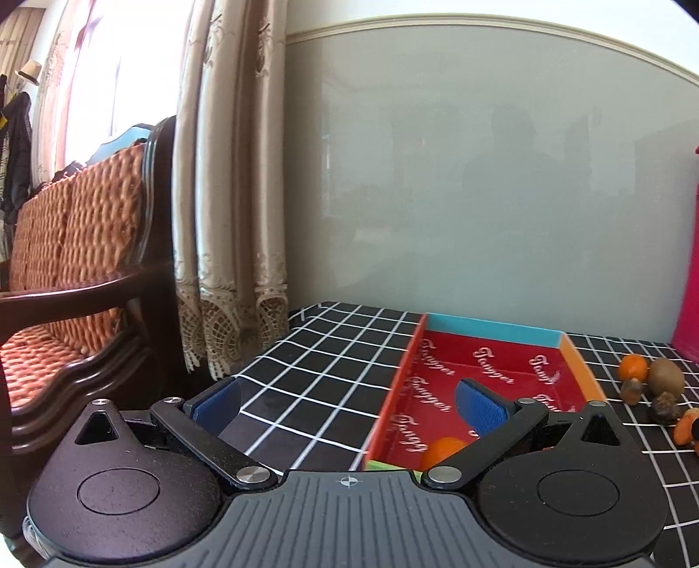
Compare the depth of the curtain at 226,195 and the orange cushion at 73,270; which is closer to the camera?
The curtain.
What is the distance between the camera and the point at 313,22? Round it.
49cm.
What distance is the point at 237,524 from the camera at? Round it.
4cm.
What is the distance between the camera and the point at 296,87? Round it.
54cm.
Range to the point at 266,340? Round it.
61cm.
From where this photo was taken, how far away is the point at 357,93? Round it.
51cm.
